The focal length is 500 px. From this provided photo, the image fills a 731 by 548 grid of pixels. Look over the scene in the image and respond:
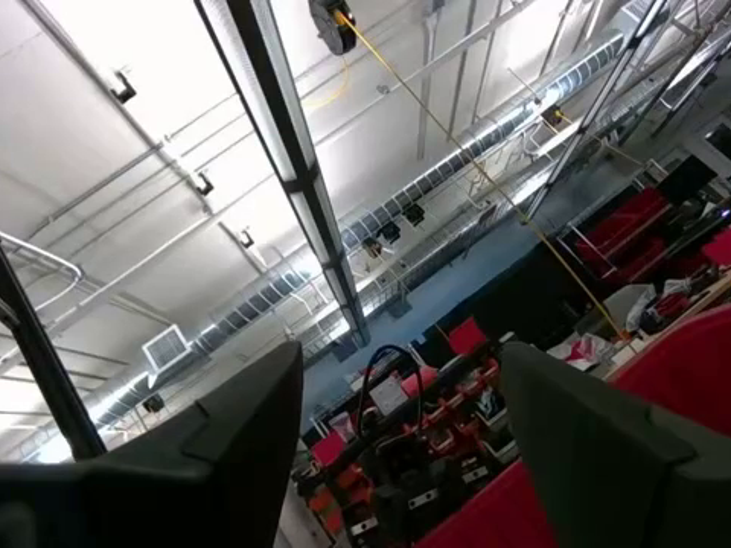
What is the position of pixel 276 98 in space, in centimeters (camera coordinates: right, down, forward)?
(-29.3, -57.7, 161.0)

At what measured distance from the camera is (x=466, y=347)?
2.31 m

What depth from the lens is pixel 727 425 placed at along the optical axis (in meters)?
0.50

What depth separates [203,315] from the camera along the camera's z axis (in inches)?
151.98

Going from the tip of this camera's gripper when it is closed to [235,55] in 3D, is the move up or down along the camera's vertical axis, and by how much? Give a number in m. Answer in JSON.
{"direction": "up", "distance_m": 0.648}

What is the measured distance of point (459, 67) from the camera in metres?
3.29

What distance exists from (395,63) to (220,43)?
5.778 ft

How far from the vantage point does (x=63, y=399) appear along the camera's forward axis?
714mm

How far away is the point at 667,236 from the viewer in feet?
13.82

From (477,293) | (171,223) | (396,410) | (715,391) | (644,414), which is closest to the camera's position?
(644,414)

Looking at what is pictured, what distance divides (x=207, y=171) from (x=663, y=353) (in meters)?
2.60

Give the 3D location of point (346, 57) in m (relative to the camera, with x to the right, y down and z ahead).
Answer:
(-0.104, -1.163, 2.635)

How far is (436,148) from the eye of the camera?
3898 mm

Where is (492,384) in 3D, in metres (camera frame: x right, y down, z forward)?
(0.564, 0.491, 2.200)

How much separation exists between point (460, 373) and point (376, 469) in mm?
1628

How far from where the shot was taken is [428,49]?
9.860ft

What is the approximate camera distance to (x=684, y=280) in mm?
2433

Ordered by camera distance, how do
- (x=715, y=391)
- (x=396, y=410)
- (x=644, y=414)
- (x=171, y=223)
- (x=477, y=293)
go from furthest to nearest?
(x=477, y=293) → (x=171, y=223) → (x=396, y=410) → (x=715, y=391) → (x=644, y=414)

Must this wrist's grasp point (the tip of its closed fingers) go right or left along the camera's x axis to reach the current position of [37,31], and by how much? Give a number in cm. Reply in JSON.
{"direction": "left", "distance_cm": 116.3}

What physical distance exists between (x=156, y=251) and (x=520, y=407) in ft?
10.23

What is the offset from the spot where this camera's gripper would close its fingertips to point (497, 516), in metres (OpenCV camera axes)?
(0.124, 0.226, 0.386)

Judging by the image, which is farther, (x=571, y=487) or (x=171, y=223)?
(x=171, y=223)

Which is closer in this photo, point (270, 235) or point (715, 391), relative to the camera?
point (715, 391)

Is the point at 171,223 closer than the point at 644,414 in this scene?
No

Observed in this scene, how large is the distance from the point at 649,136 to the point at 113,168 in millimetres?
4947

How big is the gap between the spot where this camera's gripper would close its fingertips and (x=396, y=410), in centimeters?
213.0

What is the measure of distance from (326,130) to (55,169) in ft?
4.79
